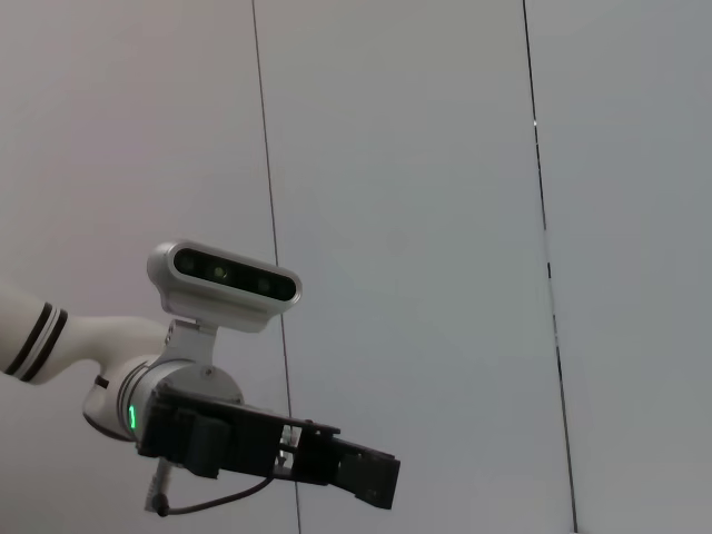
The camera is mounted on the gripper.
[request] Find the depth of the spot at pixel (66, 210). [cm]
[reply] 98.5
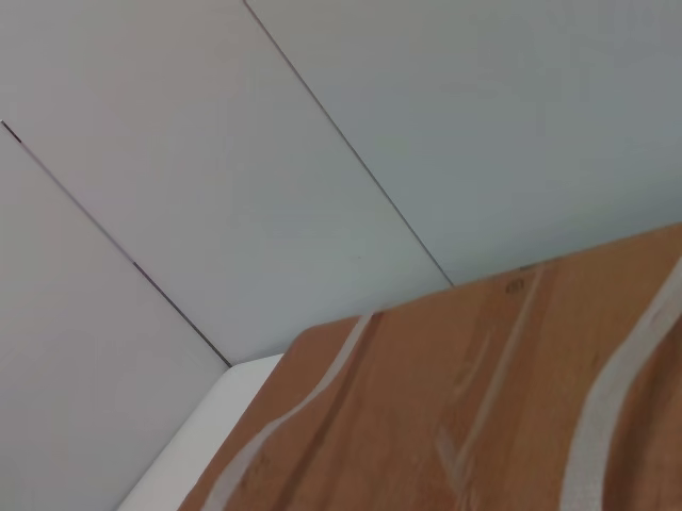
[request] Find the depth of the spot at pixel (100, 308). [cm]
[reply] 94.0
